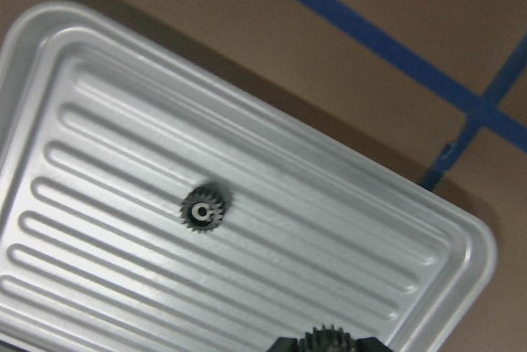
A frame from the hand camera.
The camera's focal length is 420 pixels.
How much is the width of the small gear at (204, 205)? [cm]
2.3 cm
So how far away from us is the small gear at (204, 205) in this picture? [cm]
21.1 cm
